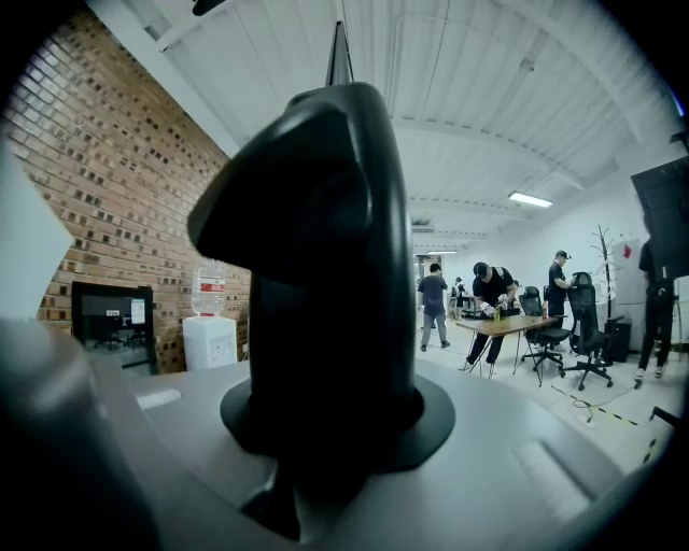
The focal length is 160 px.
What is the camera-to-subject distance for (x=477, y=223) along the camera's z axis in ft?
10.985

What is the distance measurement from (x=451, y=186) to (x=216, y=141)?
3.318 m

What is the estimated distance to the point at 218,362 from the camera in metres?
0.855

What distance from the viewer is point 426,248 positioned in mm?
4885

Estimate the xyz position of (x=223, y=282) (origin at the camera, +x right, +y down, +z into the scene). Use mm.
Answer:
(-863, 81, 1036)

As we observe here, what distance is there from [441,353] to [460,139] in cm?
300.2

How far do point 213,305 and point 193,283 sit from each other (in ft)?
0.689

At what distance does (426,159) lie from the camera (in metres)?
1.797

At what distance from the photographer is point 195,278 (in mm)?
898

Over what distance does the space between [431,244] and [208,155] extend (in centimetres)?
559.5

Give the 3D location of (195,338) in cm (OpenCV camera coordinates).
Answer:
(-94.1, 43.3, 79.2)

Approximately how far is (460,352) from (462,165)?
2820 mm

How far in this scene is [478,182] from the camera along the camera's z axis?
79.73 inches

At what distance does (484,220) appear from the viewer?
10.268ft

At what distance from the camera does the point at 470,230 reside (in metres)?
3.883

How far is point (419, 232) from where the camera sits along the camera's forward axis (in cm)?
366.2

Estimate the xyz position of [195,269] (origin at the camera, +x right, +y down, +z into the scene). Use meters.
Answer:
(-1.041, -0.014, 0.928)
